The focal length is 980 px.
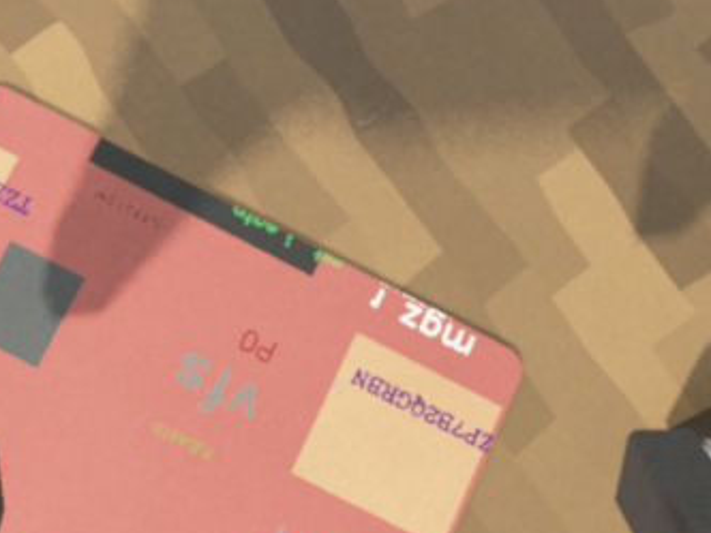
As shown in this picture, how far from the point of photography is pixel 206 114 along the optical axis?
0.138 meters

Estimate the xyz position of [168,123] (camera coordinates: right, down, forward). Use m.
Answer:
(-0.026, -0.020, 0.136)

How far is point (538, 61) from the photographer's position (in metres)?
0.151

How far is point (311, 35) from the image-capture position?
5.60 inches

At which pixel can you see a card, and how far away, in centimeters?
[170,399], 13.3 centimeters

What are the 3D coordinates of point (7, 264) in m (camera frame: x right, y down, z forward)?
(-0.047, 0.000, 0.129)

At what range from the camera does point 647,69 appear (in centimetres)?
15.5

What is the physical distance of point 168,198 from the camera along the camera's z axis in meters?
0.135

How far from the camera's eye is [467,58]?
14.8 centimetres

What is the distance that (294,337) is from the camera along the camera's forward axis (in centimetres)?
13.8

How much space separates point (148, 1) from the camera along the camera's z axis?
0.137 meters
